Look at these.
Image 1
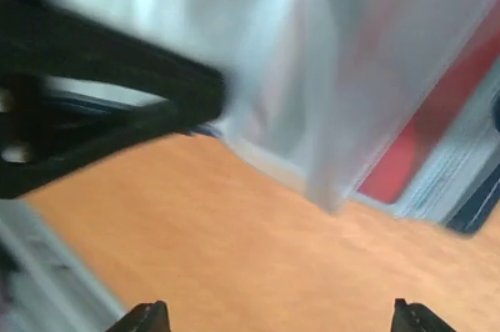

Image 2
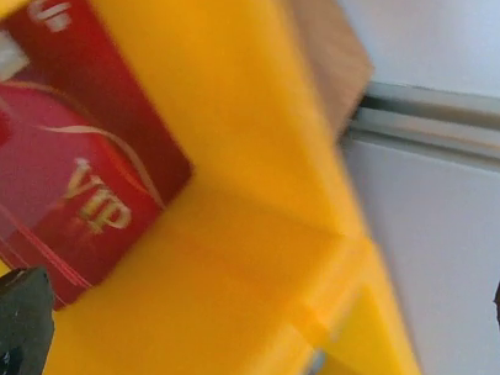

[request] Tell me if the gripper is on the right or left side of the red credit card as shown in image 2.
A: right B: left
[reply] A: right
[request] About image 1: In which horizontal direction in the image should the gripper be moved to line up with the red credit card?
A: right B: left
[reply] A: right
